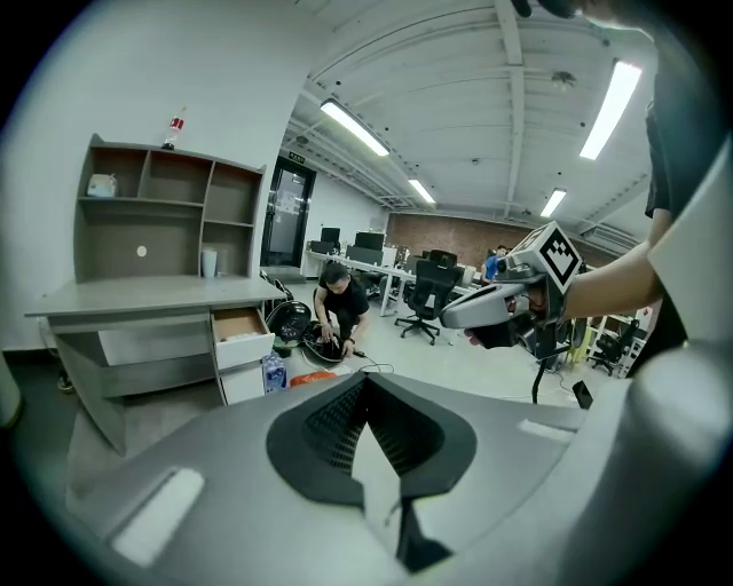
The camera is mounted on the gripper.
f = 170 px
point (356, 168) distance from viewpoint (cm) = 342.0
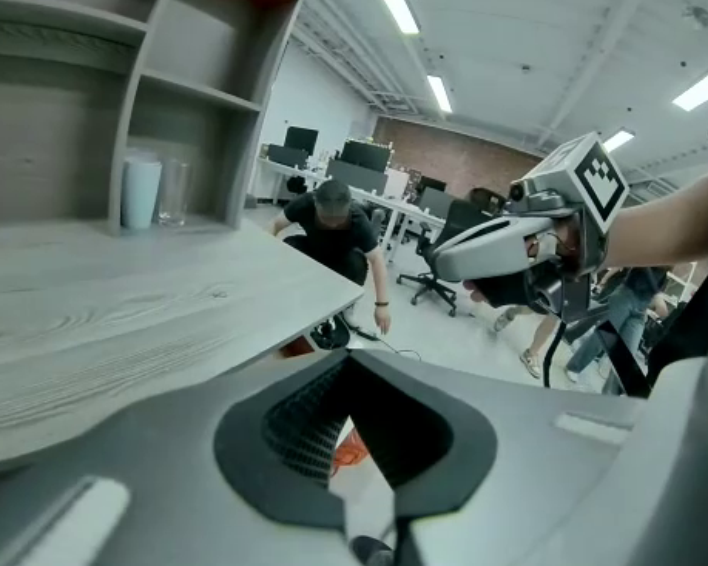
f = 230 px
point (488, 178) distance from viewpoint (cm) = 417.4
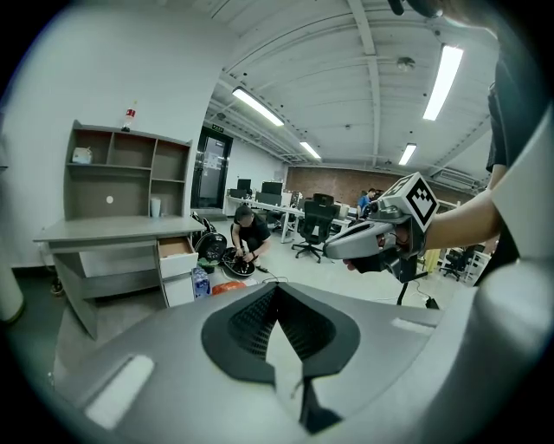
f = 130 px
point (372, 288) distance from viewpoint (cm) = 145.5
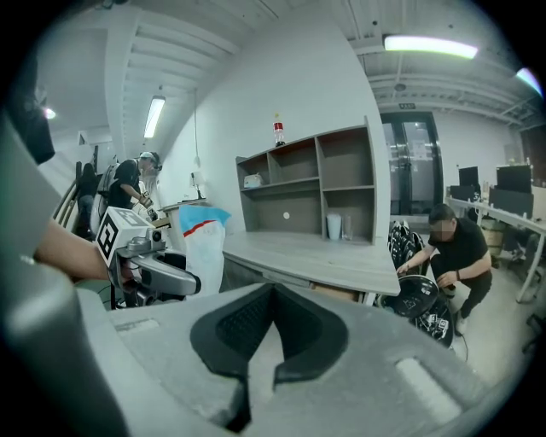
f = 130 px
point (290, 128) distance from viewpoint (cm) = 76.0
